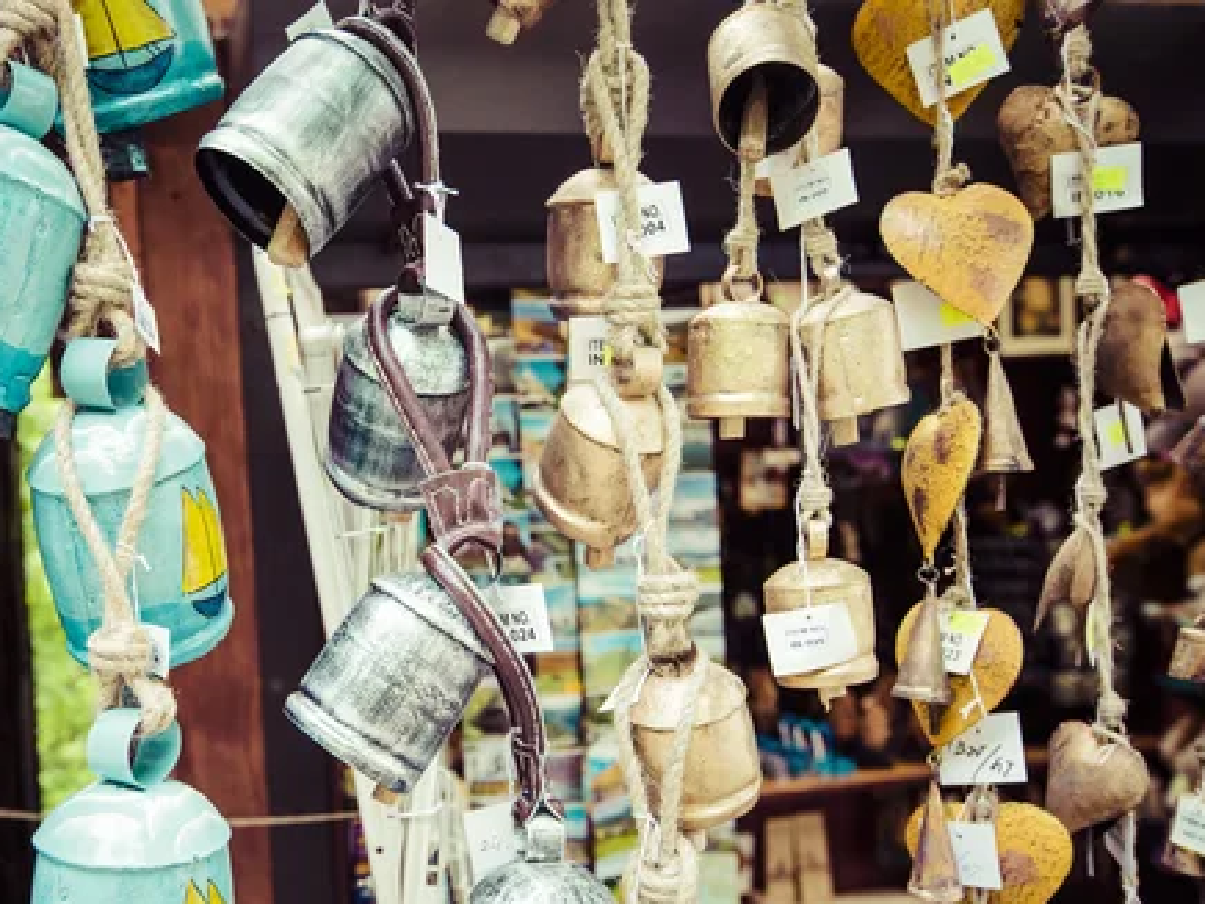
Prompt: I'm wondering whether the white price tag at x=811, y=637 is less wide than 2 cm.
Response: No.

